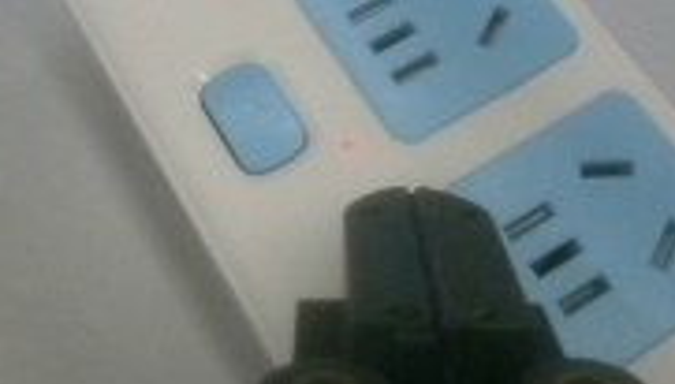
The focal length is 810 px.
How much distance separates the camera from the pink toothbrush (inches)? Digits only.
no pink toothbrush in view
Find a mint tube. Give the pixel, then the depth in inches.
not found
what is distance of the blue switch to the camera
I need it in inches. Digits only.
4.8
